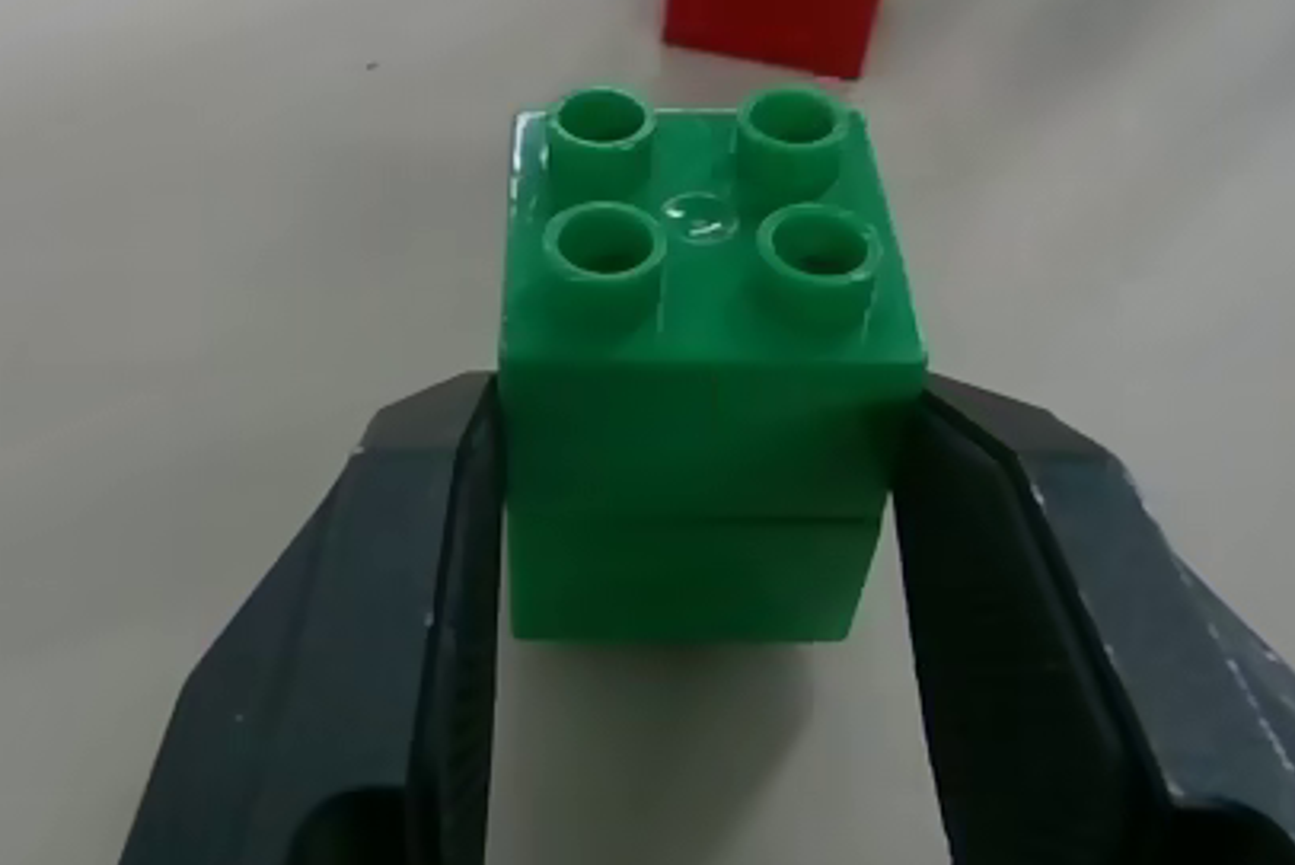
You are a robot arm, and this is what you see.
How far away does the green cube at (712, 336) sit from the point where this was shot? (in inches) That's 3.7 inches.
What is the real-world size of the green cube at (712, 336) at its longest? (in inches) 1.9 inches.
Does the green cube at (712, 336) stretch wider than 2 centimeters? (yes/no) yes
